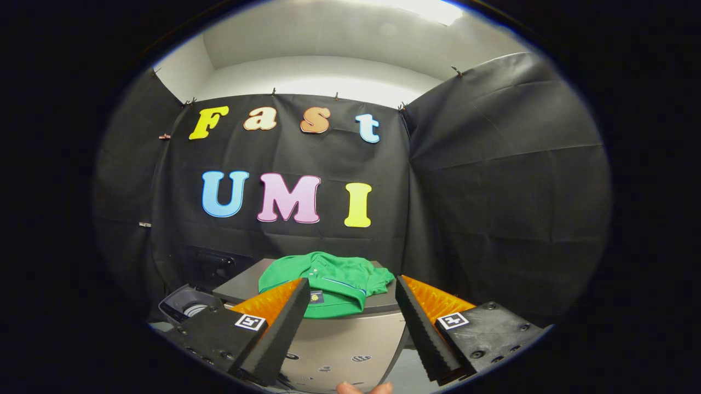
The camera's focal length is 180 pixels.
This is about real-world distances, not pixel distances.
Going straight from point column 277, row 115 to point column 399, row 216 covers 113.8 cm.
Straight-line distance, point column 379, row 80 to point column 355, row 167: 106.5 cm.
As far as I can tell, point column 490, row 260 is 57.0 cm from the camera.
